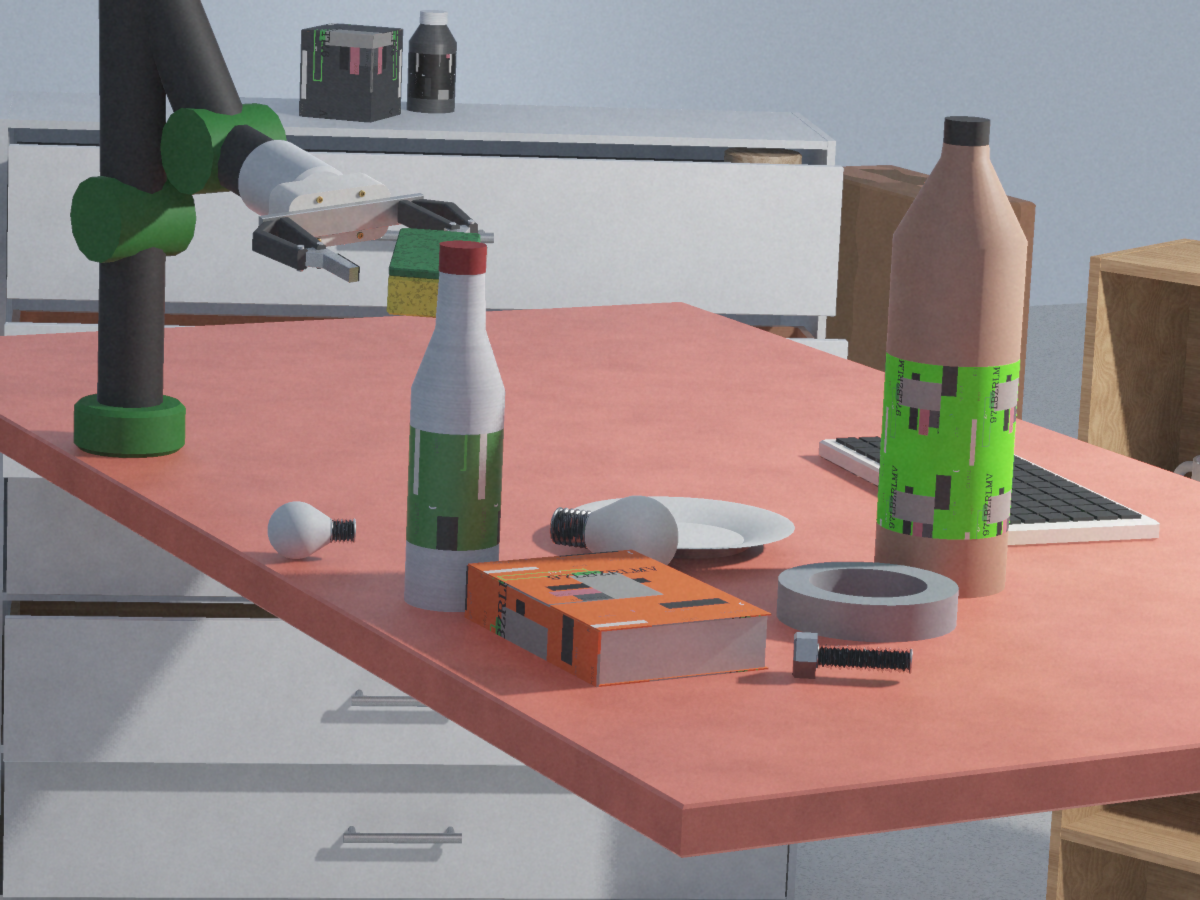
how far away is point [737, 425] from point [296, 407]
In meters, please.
0.35
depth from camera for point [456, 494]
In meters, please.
2.48
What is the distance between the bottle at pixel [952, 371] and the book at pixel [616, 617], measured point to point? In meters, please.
0.33
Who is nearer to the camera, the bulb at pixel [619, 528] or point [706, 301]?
bulb at pixel [619, 528]
